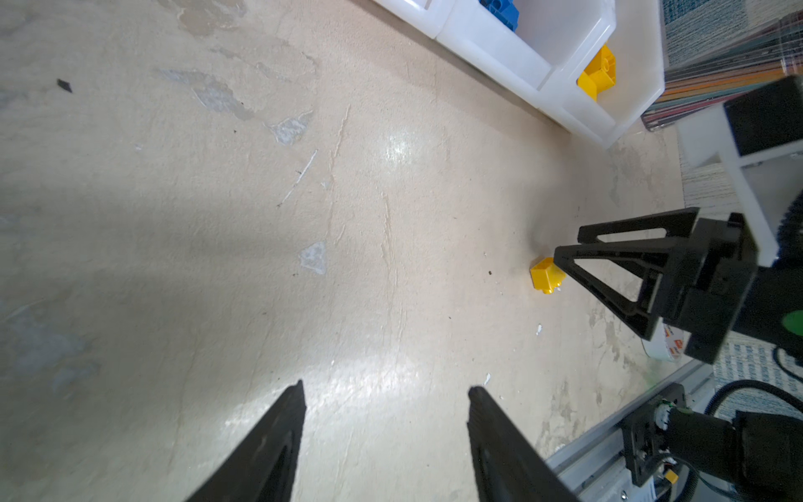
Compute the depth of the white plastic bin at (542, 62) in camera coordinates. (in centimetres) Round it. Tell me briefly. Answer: It's roughly 22 centimeters from the lens.
